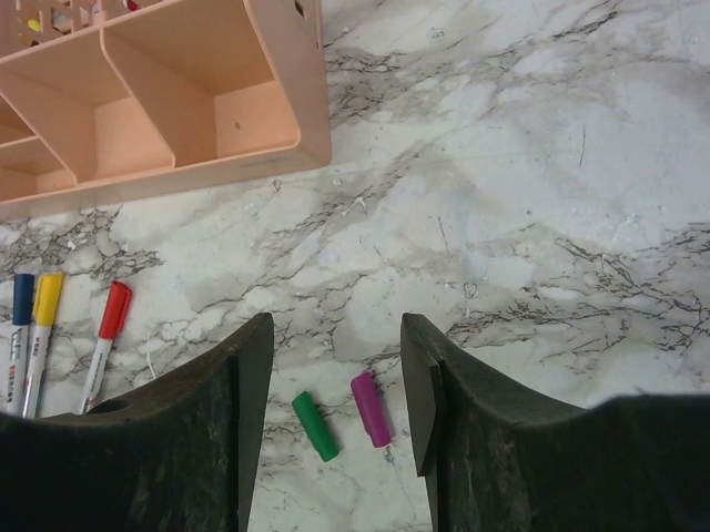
What depth would a depth sensor at the camera report for the spot at <567, 353>? Use millimeters.
The depth is 222 millimetres.
For the spot at <23, 337> and the spot at <294, 324>, whose distance to the camera is larger?
Looks like the spot at <23, 337>.
If I'm looking through this camera, how far away is the spot at <113, 87>? Use millimeters.
Its depth is about 270 millimetres.
Which is farther away in this picture, the spot at <140, 144> or the spot at <443, 257>?
Looks like the spot at <140, 144>.
Kindly provide the distance between the spot at <118, 318> and the spot at <567, 353>. Use millimeters.
The distance is about 294 millimetres.
Give an estimate of the distance between the spot at <140, 144> and the spot at <443, 257>. Use millimeters.
approx 208 millimetres
From this vantage point, how far off is the spot at <118, 318>? Use millimeters.
I'd say 312 millimetres.
dist the spot at <113, 87> to the spot at <294, 324>? Use millimeters.
Somewhere around 187 millimetres.
